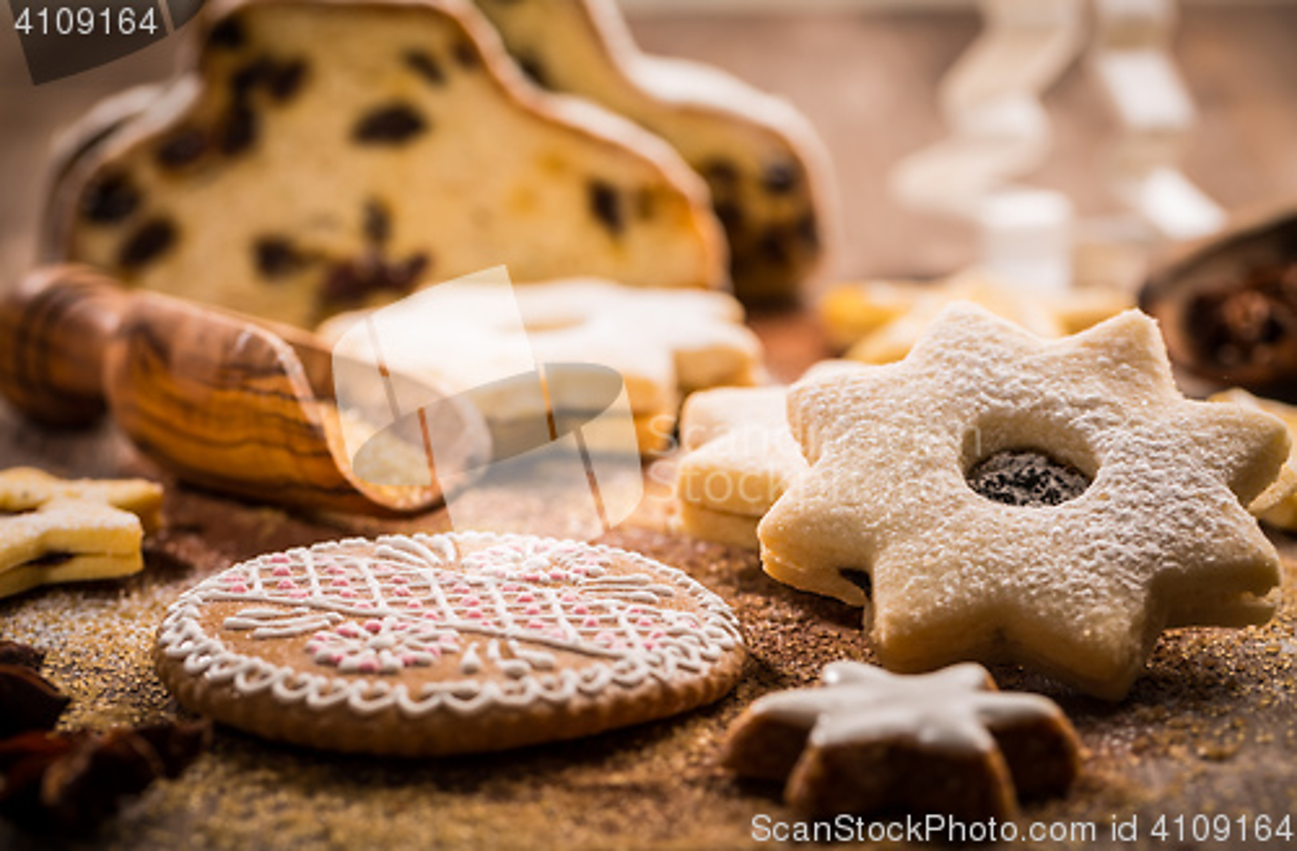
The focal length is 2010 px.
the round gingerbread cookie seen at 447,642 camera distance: 24 cm
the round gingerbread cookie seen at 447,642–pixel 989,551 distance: 7 cm
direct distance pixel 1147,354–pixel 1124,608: 4 cm
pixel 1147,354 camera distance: 26 cm
